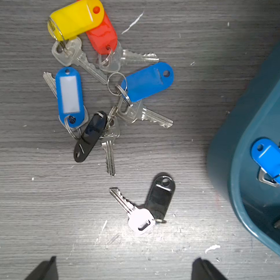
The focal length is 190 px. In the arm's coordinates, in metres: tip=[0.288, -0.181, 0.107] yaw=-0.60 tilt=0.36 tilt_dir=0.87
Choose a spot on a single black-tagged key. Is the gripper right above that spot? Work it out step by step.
Single black-tagged key: pixel (150, 203)
Going straight down, the gripper lands at: (115, 206)
Offset right in the image: about 0.033 m
Offset up in the image: about 0.005 m
Image right, in the arm's axes = (cos(yaw), sin(yaw)) = (cos(-0.60), sin(-0.60)) = (0.825, -0.565)
Image up, in the arm's axes = (-sin(yaw), cos(yaw)) = (0.565, 0.825)
Move = offset right * image right + offset up * image up = 0.033 * (0.825, -0.565) + 0.005 * (0.565, 0.825) = (0.030, -0.015) m
Goal = tip + move = (0.288, -0.181) + (0.030, -0.015) = (0.318, -0.196) m
Distance to move = sqrt(0.030^2 + (-0.015)^2) = 0.034 m
Lined up (within 0.02 m)? 0.034 >= 0.02, so no
